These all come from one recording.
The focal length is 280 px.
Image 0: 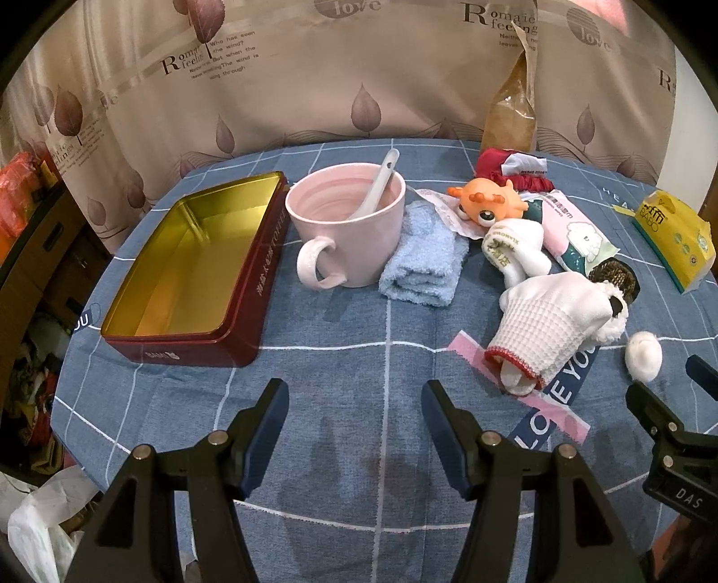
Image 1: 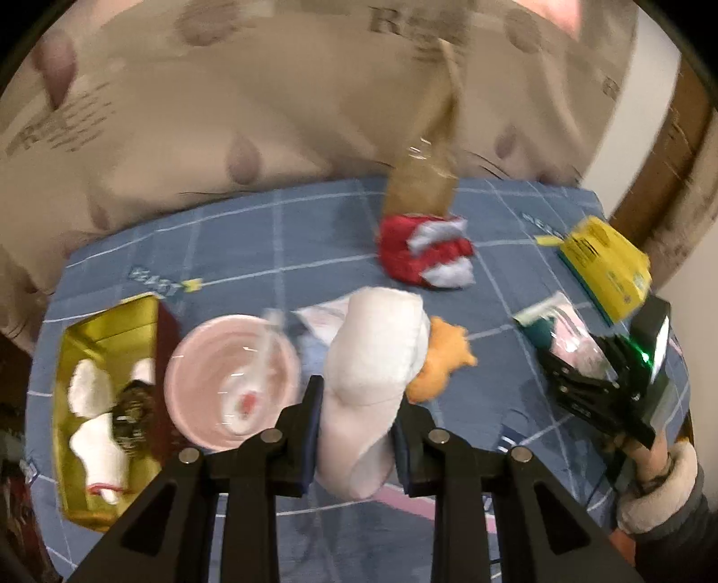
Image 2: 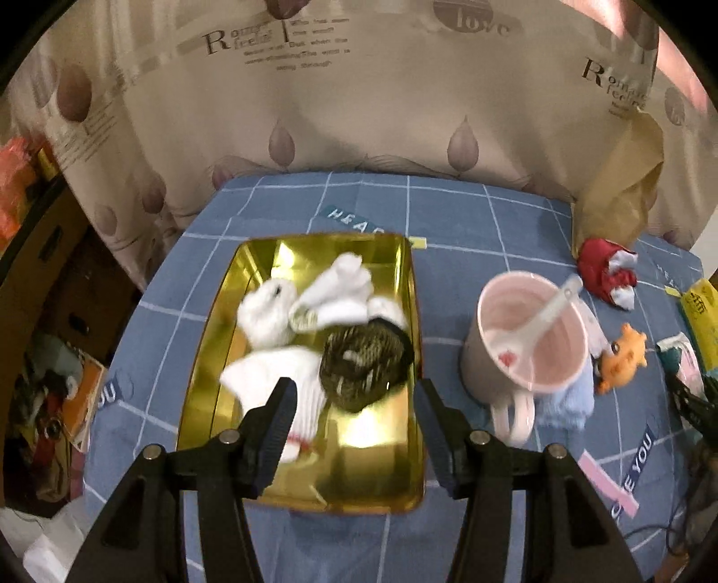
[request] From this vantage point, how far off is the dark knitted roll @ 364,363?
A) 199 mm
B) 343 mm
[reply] A)
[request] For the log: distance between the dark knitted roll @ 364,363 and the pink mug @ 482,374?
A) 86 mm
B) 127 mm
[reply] A)
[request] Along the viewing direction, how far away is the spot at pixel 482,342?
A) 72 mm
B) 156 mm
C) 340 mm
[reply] B)
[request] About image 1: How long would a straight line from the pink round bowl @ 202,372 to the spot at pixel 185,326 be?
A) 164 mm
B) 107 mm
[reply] B)
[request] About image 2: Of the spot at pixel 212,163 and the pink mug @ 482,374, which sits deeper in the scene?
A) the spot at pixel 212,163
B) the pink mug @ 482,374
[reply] A)
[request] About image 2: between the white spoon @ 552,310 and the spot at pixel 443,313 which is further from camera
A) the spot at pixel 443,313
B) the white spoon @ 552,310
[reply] A)
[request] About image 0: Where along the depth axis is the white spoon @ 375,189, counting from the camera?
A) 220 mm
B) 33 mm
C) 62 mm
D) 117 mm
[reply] A)
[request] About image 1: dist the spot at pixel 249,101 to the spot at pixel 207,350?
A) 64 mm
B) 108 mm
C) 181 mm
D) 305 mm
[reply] D)
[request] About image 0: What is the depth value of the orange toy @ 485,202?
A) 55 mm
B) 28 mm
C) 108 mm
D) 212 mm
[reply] D)
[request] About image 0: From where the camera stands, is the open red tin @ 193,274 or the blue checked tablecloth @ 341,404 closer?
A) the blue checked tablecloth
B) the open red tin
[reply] A)
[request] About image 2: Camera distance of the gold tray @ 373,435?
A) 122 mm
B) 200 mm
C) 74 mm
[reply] B)
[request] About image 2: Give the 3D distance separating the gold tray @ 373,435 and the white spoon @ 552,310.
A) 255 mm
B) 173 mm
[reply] B)
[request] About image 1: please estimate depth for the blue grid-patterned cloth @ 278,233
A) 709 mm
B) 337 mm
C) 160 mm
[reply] B)
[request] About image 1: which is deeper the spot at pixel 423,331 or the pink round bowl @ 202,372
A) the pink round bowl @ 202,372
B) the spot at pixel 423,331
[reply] A)
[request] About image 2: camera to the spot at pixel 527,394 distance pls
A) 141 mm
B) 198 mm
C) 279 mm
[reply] A)
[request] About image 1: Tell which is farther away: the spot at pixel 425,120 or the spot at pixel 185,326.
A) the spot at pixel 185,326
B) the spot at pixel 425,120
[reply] A)
